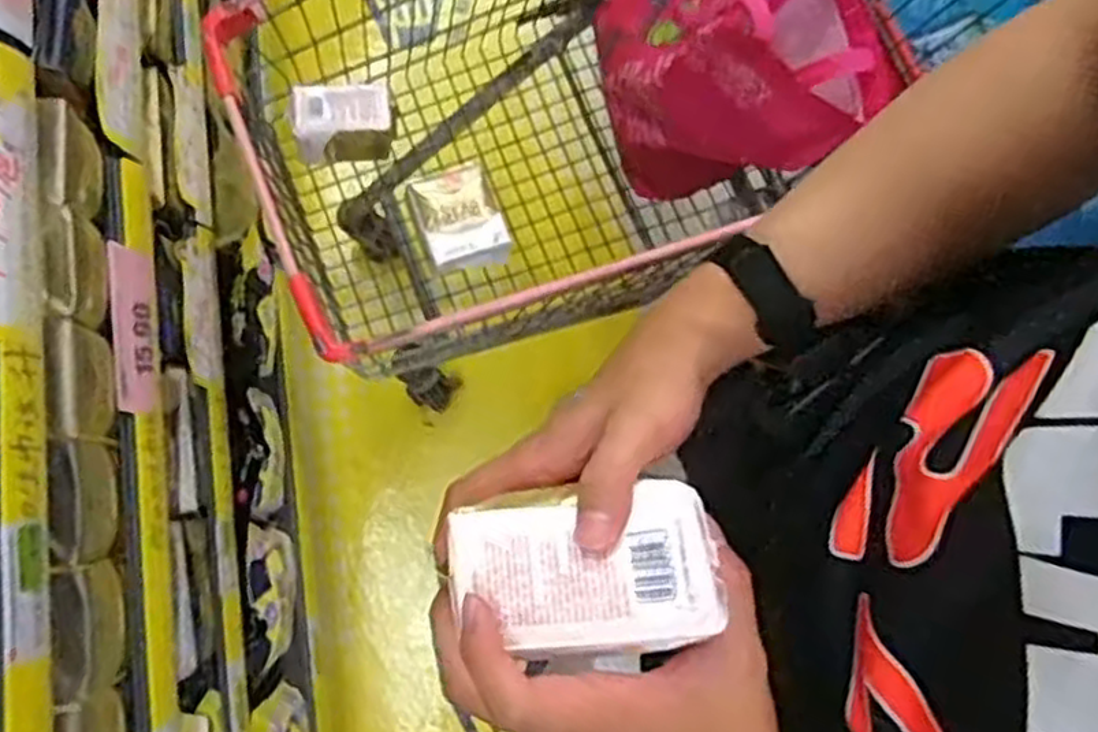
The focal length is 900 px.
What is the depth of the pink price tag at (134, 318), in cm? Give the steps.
Endpoints: (128, 246), (141, 415)
True span: about 15.2 cm
Span in the image = sqrt((141 - 128)^2 + (415 - 246)^2) = 169 px
Distance from the camera = focal length * true span / span in the image = 900 * 15.2 / 169 = 80.9 cm
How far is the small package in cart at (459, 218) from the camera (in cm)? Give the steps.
Endpoints: (447, 169), (482, 270)
True span: about 12.1 cm
Span in the image = sqrt((482 - 447)^2 + (270 - 169)^2) = 107 px
Distance from the camera = focal length * true span / span in the image = 900 * 12.1 / 107 = 101.8 cm
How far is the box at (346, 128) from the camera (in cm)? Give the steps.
Endpoints: (286, 118), (393, 118)
True span: about 12.1 cm
Span in the image = 393 - 286 = 107 px
Distance from the camera = focal length * true span / span in the image = 900 * 12.1 / 107 = 101.8 cm
